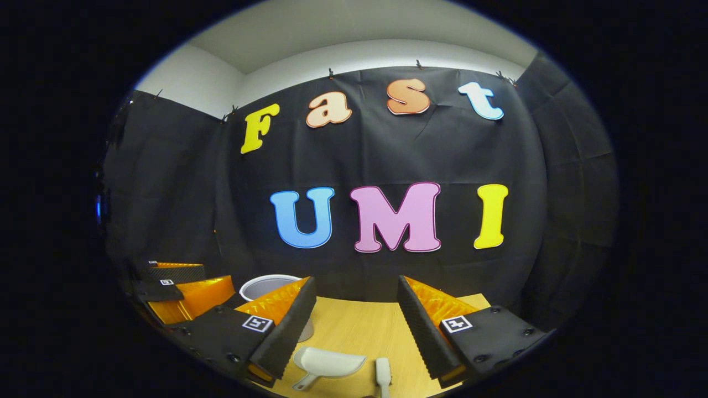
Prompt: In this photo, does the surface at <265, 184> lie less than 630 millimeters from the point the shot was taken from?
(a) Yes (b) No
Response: (b) No

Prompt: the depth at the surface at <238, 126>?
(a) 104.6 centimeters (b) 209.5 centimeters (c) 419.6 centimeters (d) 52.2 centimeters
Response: (a) 104.6 centimeters

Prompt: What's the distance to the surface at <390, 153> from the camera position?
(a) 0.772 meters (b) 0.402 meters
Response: (a) 0.772 meters

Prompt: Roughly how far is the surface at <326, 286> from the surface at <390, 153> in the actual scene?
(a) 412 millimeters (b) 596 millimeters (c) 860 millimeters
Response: (c) 860 millimeters

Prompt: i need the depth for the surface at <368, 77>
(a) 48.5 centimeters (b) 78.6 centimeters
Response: (b) 78.6 centimeters

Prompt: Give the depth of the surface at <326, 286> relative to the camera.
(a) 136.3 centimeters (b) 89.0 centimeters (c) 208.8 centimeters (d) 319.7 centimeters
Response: (b) 89.0 centimeters

